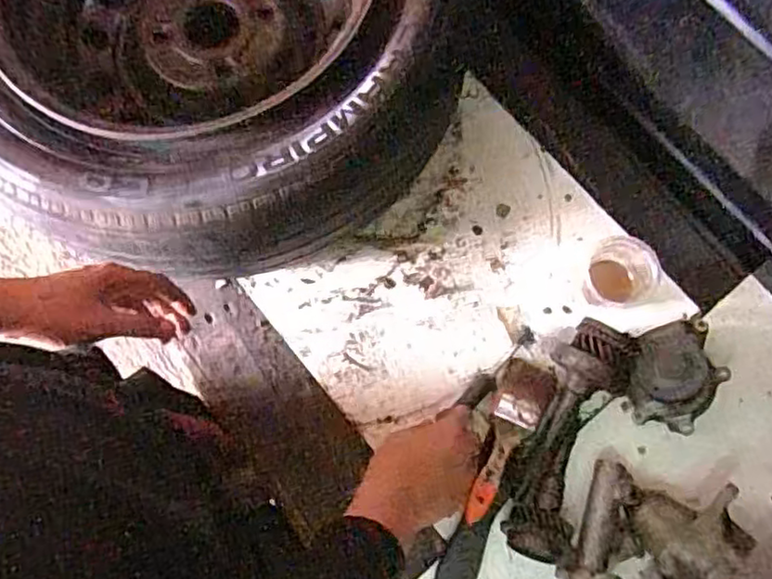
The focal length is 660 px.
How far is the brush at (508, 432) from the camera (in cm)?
63.6
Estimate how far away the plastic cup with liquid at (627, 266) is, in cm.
68.0
